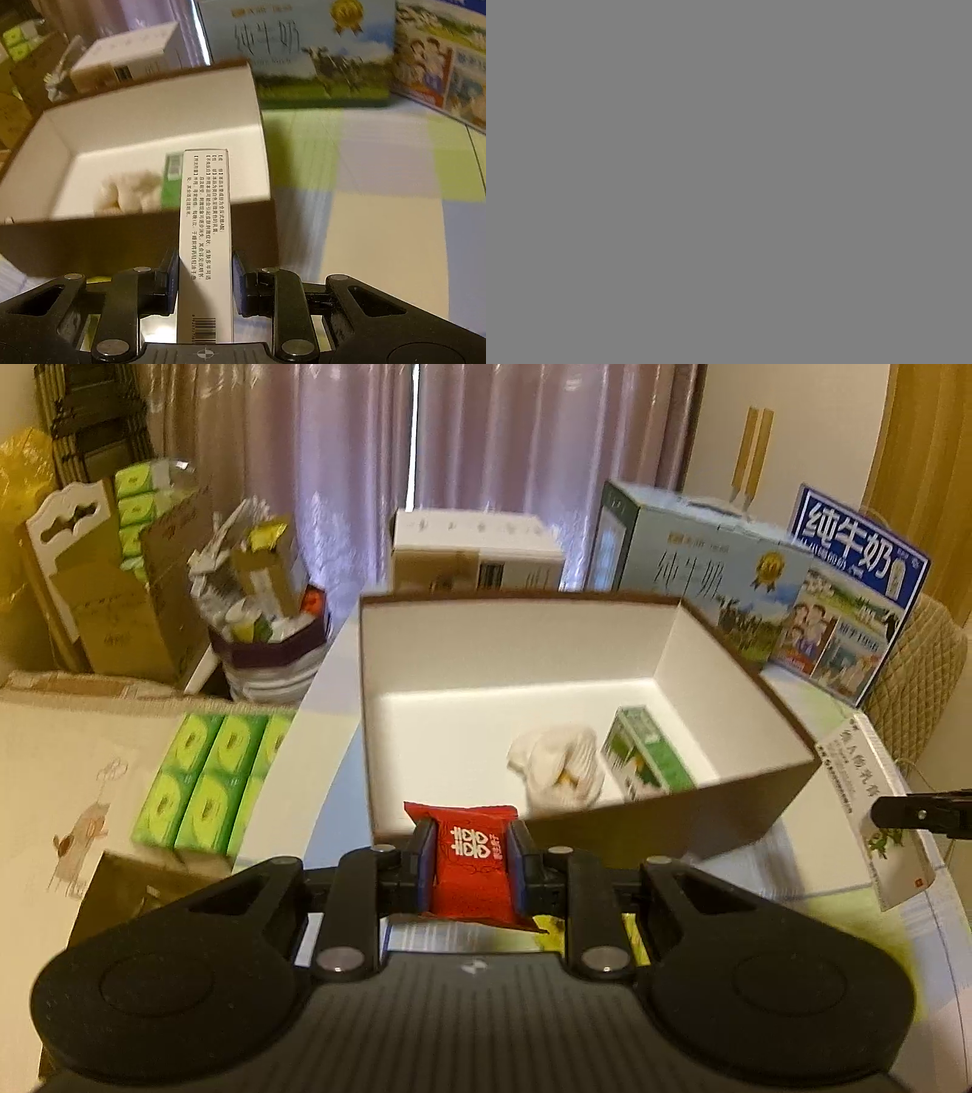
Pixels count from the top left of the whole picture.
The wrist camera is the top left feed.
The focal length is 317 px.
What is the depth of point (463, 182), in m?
0.315
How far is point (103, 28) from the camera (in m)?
1.499
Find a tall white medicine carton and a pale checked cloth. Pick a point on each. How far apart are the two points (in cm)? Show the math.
Tall white medicine carton: at (206, 226), depth ≈ 13.8 cm
Pale checked cloth: at (395, 205), depth ≈ 32.6 cm
Gap across the image ≈ 22.4 cm
Depth gap = 32.6 - 13.8 = 18.8 cm
Straight-line distance = sqrt(gap across the image^2 + depth gap^2) = sqrt(22.4^2 + 18.8^2) = 29.2 cm
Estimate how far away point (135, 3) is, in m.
1.365
